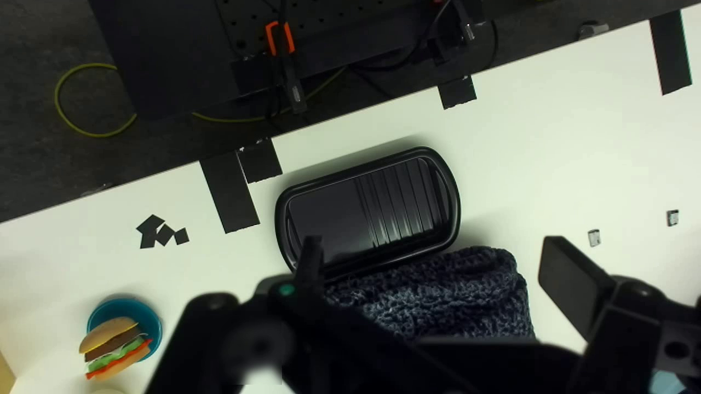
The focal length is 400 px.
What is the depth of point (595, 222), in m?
0.625
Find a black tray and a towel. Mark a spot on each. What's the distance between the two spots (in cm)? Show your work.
Black tray: at (378, 208), depth ≈ 58.1 cm
Towel: at (476, 289), depth ≈ 51.6 cm
Offset in the image plane ≈ 16.0 cm
Depth offset = 58.1 - 51.6 = 6.5 cm
Distance = √(offset in the image plane² + depth offset²) = √(16.0² + 6.5²) = 17.3 cm
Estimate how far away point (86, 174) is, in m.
1.318
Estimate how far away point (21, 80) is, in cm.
124.3
